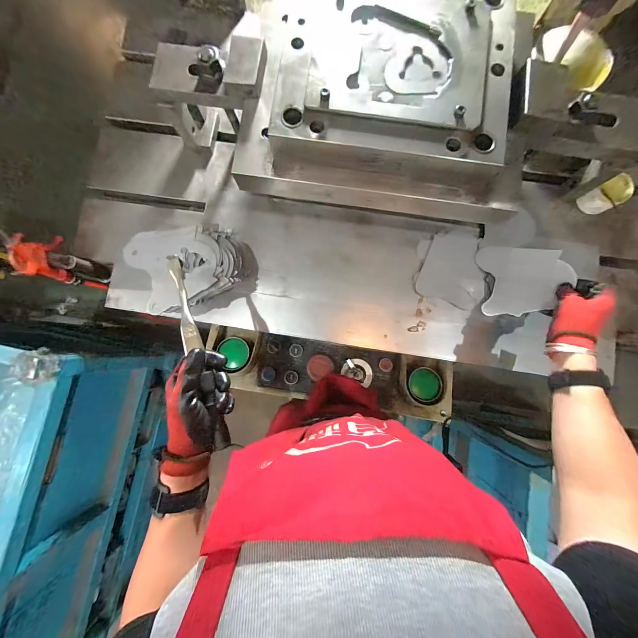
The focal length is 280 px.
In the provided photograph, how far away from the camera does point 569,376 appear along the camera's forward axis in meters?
0.377

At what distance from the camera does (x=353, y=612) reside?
160 mm

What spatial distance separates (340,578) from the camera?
0.566 feet

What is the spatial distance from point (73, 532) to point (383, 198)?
105.5 centimetres

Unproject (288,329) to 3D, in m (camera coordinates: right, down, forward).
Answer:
(-0.061, 0.023, 0.552)

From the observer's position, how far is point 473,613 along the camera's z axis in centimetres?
15.5

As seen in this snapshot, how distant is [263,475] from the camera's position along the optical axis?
24.1 cm

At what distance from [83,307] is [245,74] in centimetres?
157.5

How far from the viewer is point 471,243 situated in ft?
1.773

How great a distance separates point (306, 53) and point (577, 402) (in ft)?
1.926

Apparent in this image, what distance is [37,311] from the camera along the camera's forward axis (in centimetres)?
132.3

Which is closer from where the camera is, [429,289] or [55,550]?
[429,289]

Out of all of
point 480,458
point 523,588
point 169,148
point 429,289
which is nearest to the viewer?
point 523,588

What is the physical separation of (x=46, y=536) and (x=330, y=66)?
3.571 ft

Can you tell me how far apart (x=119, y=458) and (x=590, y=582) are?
1.036 metres

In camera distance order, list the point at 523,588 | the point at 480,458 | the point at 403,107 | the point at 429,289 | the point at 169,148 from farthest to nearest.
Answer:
the point at 480,458, the point at 169,148, the point at 429,289, the point at 403,107, the point at 523,588

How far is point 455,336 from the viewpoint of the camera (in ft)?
1.767

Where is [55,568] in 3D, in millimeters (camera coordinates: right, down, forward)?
(-618, 586, 642)

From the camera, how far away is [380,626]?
15.5cm

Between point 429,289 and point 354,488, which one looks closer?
point 354,488

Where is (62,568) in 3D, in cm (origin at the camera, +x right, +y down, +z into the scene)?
(-62.1, 60.4, 66.4)

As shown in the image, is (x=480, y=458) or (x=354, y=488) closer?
(x=354, y=488)

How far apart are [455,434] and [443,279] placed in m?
0.541
